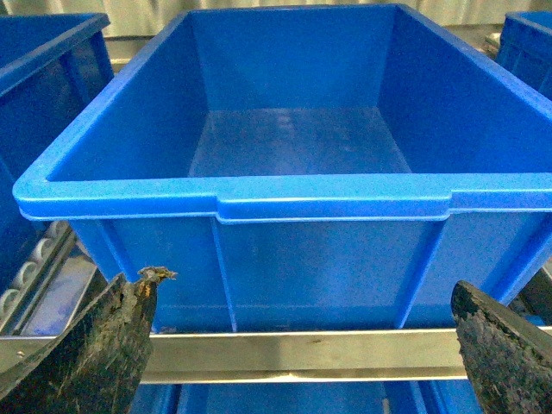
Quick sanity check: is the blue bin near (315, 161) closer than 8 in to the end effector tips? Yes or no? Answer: No.
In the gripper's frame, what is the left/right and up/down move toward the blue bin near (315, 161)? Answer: Right: 1.9 in, down: 4.8 in.
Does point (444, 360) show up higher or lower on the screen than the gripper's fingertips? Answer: Lower.
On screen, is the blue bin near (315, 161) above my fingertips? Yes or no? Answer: Yes.
